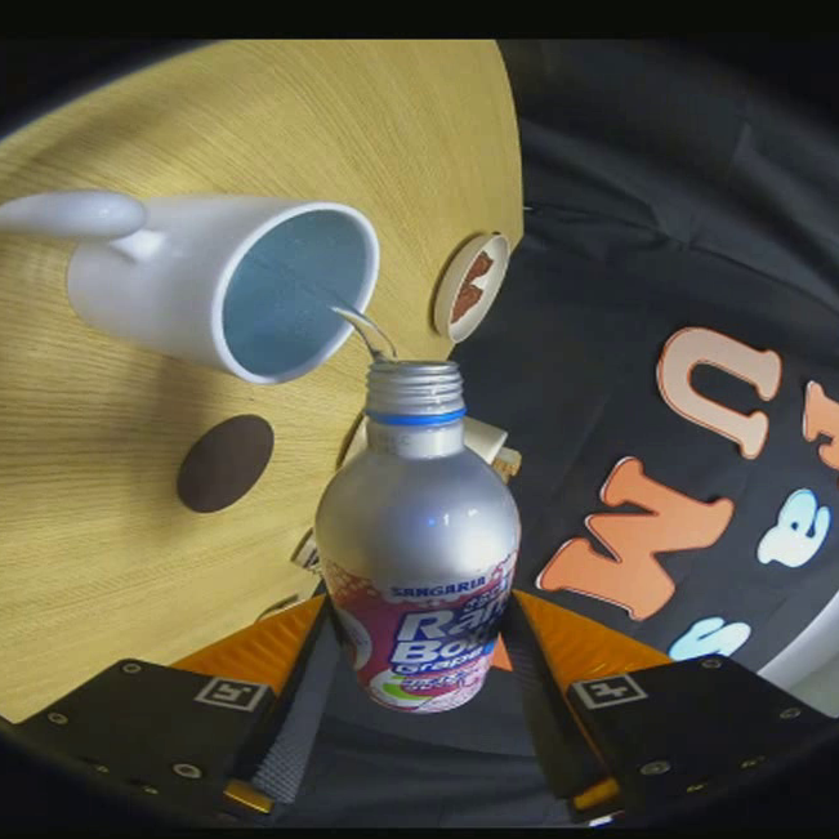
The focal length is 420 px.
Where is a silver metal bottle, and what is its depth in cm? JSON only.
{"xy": [418, 513], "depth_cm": 10.6}
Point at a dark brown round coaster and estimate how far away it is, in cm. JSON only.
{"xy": [223, 464], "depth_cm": 30.7}
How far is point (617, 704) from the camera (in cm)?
6.2
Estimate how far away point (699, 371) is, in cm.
68.1
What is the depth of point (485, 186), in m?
0.468
